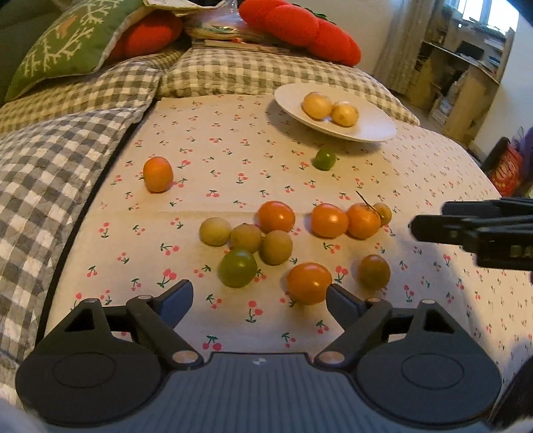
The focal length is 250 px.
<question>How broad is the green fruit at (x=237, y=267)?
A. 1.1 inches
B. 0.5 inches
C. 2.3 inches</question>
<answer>A</answer>
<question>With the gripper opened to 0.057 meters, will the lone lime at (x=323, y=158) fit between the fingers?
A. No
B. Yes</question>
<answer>B</answer>
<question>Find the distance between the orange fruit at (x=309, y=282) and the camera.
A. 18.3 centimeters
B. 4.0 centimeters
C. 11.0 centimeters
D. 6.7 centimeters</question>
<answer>A</answer>
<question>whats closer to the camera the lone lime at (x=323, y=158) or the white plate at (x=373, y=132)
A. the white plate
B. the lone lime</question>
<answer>B</answer>
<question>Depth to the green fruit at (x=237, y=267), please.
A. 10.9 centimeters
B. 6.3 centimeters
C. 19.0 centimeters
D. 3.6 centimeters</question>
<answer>C</answer>
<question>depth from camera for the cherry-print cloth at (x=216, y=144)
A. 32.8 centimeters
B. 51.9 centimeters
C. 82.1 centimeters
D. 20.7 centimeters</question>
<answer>A</answer>
